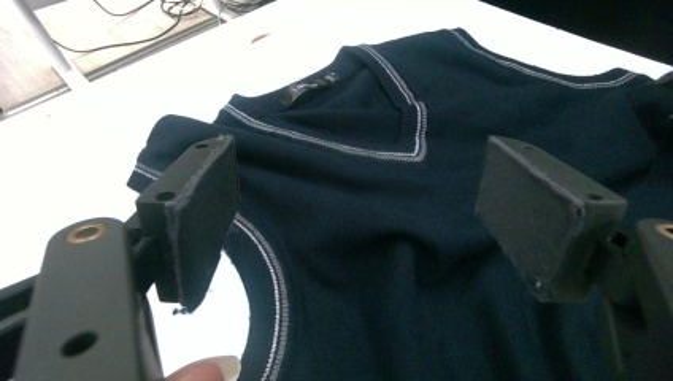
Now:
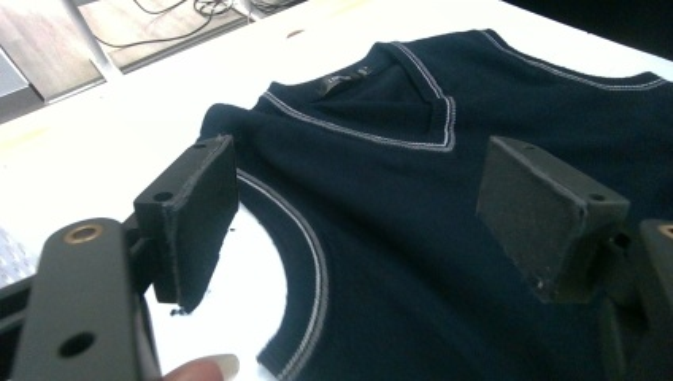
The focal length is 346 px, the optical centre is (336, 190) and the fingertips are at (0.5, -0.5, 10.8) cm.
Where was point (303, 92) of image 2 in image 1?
[267, 103]
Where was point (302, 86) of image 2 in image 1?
[265, 97]
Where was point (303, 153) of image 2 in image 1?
[267, 168]
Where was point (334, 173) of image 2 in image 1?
[299, 188]
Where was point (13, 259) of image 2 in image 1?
out of view
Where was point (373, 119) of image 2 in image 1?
[341, 128]
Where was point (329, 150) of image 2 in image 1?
[294, 163]
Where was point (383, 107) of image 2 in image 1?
[351, 115]
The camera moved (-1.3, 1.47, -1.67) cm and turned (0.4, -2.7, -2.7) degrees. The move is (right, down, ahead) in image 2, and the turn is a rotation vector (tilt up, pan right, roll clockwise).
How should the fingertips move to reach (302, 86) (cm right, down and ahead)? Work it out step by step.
In image 1: (265, 97)
Lens distortion: small
Corrected for the turn = (265, 97) rotated by (-0.4, 2.7, 2.7) degrees = (286, 98)
Disparity in x = 286 - 302 = -16 px
Pixels from centre = 286 - 336 = -50 px
Depth = (focal length * move right - pixels from centre * move ahead) / disparity = (346 * (-1.3) - (-50) * (-1.67)) / (-16) = (-449.8 - 83.5) / (-16) = -533.3 / (-16) = 33.3 cm
Right of the camera = (x - centre x) * depth / focal length = (302 - 336) * 33.3 / 346 = -3.3 cm
Down from the camera = (y - centre y) * depth / focal length = (86 - 190) * 33.3 / 346 = -10.0 cm
Offset = (right, down, depth) - fingertips = (-3.3, -10.0, 33.3) - (0.5, -0.5, 10.8) = (-3.8, -9.5, 22.5) cm
Is that point where the fingertips would close? no
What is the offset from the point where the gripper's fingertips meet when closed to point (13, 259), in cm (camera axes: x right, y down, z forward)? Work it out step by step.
In image 1: out of view, so can't triangulate
Estimated depth ~ 19.9 cm
Right of the camera ~ -18.8 cm
Down from the camera ~ 4.0 cm
Offset = (right, down, depth) - fingertips = (-18.8, 4.0, 19.9) - (0.5, -0.5, 10.8) = (-19.3, 4.5, 9.1) cm
Is that point where the fingertips would close? no
